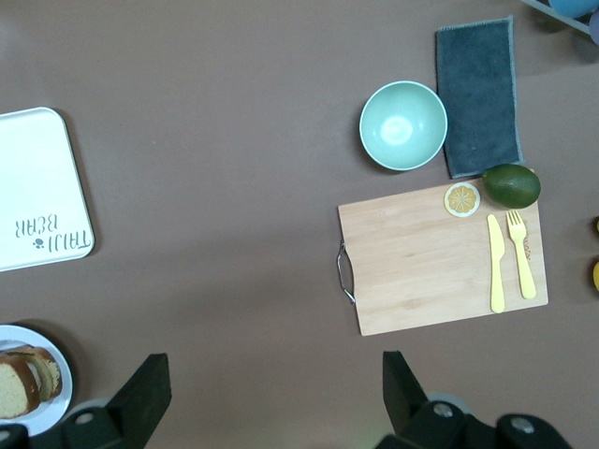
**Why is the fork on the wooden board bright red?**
The fork is not red; it is pale yellow.

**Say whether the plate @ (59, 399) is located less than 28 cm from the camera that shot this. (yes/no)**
No.

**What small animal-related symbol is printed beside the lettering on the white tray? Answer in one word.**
Pawprint

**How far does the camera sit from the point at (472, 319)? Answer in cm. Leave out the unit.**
63.8

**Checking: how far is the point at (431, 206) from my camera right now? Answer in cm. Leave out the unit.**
60.8

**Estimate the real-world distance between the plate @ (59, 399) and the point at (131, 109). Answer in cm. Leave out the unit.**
54.2

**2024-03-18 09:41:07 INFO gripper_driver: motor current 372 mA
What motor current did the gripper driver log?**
372 mA

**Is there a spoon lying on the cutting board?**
No, there is no spoon on the cutting board.

